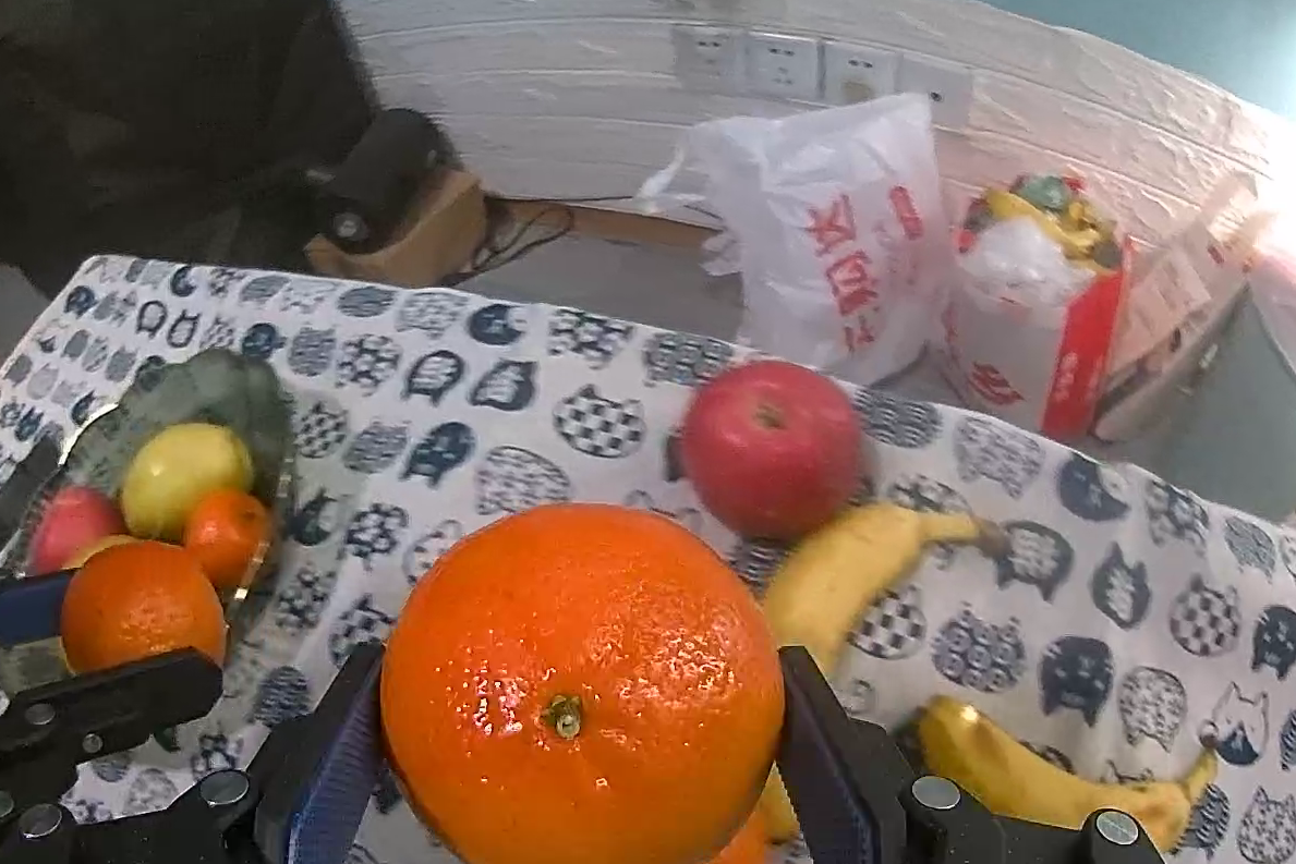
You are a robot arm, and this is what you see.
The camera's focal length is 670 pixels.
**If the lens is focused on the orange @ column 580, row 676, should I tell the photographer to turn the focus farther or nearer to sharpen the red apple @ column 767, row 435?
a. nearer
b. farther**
b

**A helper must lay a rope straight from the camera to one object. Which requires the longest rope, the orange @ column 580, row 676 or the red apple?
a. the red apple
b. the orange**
a

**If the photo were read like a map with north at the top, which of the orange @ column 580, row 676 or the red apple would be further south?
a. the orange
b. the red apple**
a

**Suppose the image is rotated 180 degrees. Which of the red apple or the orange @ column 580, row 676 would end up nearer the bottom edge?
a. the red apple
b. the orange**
a

